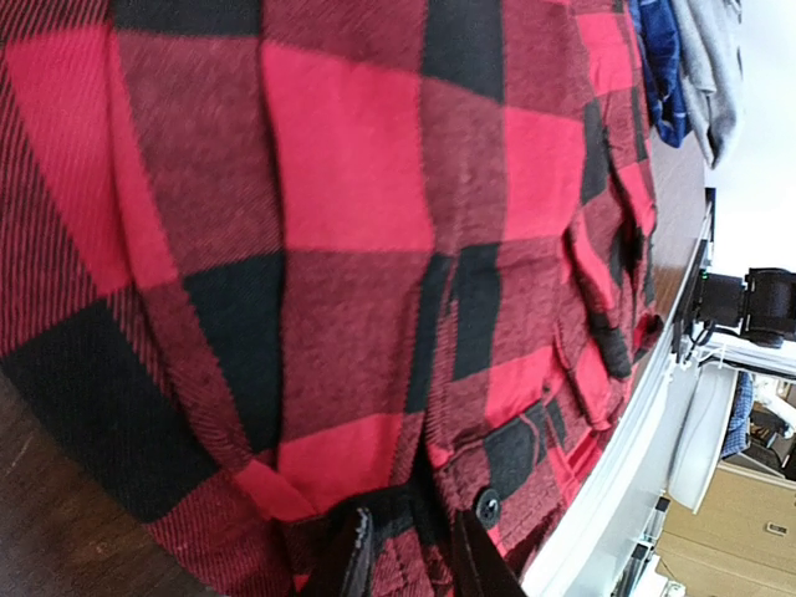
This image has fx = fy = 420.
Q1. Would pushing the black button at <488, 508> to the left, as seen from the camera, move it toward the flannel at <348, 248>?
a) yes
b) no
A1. a

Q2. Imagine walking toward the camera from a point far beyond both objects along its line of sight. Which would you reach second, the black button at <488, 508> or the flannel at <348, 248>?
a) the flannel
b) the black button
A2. a

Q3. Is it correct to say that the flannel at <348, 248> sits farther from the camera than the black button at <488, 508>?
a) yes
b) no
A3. b

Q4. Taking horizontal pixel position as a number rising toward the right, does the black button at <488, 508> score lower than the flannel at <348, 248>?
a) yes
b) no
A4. b

